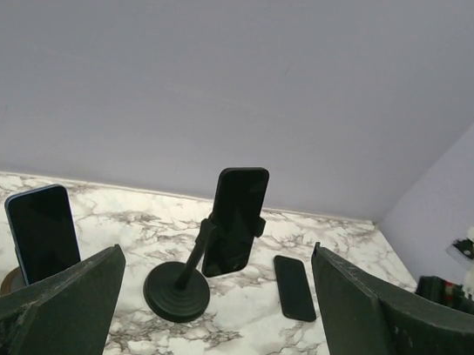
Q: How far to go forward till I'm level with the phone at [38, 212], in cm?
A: The phone at [38, 212]: 17.7cm.
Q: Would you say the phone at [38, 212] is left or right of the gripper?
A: Pretty sure it's left.
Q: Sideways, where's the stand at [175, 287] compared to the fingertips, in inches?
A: Something like 3.4in to the left.
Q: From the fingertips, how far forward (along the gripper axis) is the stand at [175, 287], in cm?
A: It's 18.4cm.
